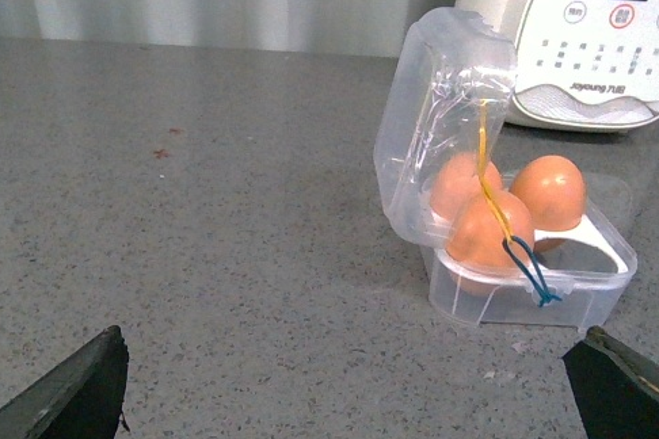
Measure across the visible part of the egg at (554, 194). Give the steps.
Real size ≈ 4.4 cm
Edges: (532, 161), (576, 226)
Size in the image = √((576 − 532)² + (226 − 161)²) = 78 px
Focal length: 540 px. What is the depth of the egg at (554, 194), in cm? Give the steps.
Distance from the camera = focal length × real size ÷ size in the image = 540 × 4.4 ÷ 78 = 30.5 cm
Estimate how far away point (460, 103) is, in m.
0.211
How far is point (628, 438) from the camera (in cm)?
8.5
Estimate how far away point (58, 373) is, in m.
0.084
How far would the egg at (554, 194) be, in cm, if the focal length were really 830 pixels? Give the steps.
Distance from the camera = focal length × real size ÷ size in the image = 830 × 4.4 ÷ 78 = 46.8 cm
